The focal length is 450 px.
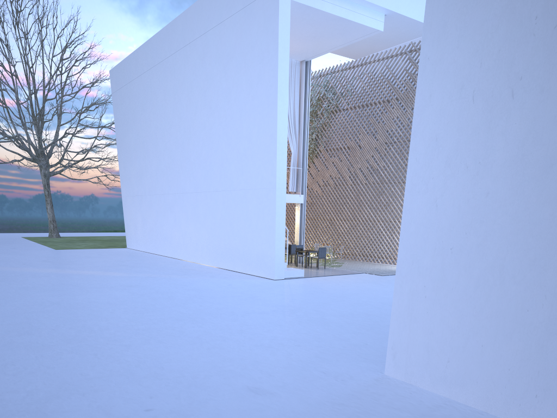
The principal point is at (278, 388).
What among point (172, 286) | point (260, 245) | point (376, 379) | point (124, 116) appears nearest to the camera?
point (376, 379)

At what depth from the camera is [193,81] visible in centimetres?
822

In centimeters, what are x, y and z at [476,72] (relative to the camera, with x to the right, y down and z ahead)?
(97, -156, 220)

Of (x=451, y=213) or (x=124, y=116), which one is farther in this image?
(x=124, y=116)

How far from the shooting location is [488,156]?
7.34 ft

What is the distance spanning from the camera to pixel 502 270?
2288 mm

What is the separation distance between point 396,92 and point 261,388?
9090mm

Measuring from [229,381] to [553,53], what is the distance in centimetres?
227

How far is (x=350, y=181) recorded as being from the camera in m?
10.5

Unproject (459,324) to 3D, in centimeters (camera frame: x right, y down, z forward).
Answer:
(103, -37, 255)

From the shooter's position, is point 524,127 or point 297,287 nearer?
point 524,127

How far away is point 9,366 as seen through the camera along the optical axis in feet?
10.1

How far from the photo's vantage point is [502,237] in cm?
226

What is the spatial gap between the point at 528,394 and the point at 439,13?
2007 millimetres

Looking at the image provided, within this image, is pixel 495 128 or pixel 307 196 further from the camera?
pixel 307 196

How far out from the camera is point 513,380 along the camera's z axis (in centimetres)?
236

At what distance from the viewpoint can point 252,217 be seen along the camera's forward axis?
24.7 ft

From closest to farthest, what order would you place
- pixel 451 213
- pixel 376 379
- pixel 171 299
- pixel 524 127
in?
pixel 524 127, pixel 451 213, pixel 376 379, pixel 171 299

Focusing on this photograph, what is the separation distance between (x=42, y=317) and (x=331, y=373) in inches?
125

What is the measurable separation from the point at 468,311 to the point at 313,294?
12.5 feet

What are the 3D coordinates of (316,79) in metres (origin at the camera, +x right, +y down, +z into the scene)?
(0.90, -7.35, 10.64)

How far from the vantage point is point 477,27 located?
2.16 metres

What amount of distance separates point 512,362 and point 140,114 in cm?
1121
